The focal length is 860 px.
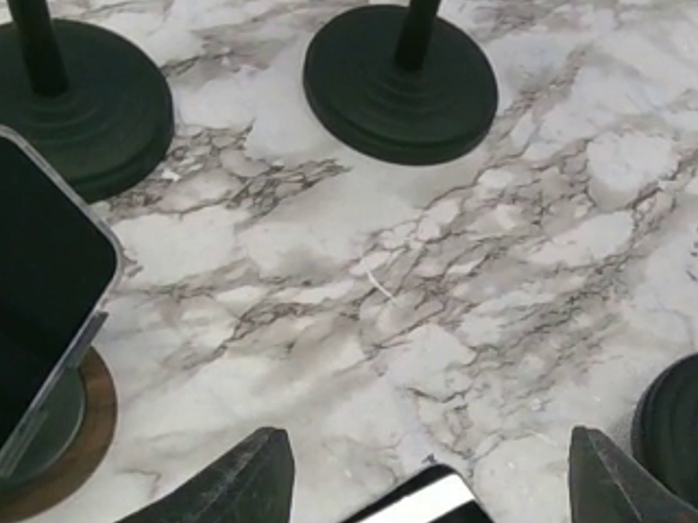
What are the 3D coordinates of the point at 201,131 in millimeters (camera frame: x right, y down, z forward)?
(-75, -67, 471)

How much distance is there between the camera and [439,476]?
1.214 feet

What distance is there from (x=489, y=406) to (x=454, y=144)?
15.5 cm

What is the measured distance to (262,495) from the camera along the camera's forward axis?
0.126 metres

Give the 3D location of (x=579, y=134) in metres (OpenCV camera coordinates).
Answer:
(0.139, -0.077, 0.512)

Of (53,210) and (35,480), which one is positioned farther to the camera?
(35,480)

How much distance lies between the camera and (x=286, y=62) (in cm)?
50.9

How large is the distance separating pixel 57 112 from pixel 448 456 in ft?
0.817

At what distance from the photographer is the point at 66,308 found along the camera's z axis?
1.059 ft

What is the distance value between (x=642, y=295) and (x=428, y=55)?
0.601 ft

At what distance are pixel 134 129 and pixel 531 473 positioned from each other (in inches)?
10.05

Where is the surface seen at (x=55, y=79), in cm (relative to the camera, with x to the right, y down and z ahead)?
(-13.7, -8.5, 43.7)

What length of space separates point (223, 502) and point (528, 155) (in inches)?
16.37

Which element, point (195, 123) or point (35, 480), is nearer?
point (35, 480)

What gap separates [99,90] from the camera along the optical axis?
1.481ft

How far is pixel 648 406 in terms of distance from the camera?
15.30 inches

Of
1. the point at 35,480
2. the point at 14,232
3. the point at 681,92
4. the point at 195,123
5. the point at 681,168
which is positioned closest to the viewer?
the point at 14,232

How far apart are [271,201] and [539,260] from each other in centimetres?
14.4

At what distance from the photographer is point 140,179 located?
0.446 metres

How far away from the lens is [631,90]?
1.776 ft

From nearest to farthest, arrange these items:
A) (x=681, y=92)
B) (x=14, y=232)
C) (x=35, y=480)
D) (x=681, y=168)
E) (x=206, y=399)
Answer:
(x=14, y=232)
(x=35, y=480)
(x=206, y=399)
(x=681, y=168)
(x=681, y=92)

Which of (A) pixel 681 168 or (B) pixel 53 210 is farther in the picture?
(A) pixel 681 168

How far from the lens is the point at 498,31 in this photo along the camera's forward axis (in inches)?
21.73
